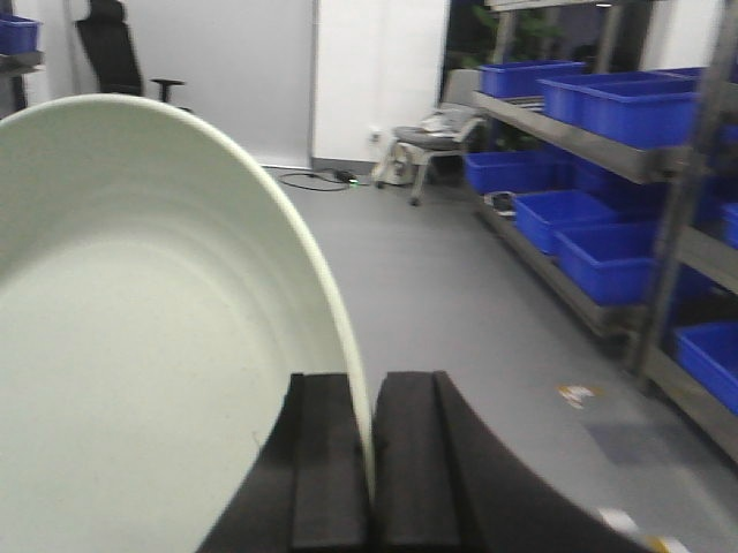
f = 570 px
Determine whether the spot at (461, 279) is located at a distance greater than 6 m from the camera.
No
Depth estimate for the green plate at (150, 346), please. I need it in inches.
Around 6.6 in
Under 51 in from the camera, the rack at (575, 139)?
No
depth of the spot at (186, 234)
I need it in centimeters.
Around 16.3 cm
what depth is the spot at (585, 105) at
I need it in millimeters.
Around 2180 mm
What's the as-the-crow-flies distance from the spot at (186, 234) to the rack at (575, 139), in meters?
Around 2.292 m
